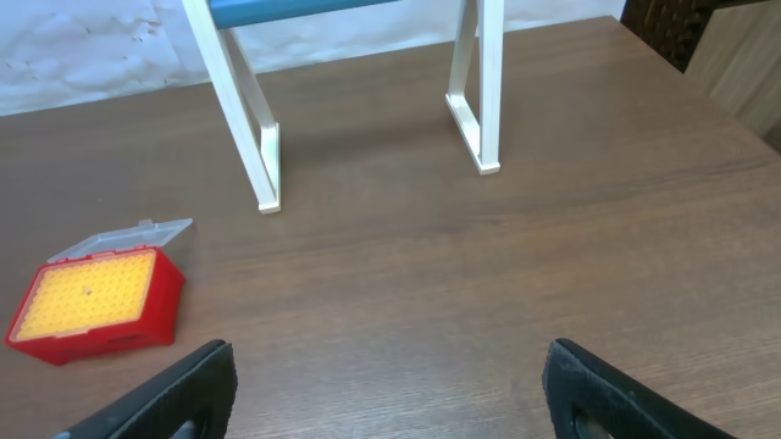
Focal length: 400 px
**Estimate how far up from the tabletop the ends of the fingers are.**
The drop is 27.9 cm.

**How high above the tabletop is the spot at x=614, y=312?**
Its height is 0.0 cm.

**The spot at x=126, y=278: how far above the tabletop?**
It's 5.6 cm up.

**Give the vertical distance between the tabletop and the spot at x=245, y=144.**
It's 9.3 cm up.

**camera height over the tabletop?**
The camera is at 37.7 cm.

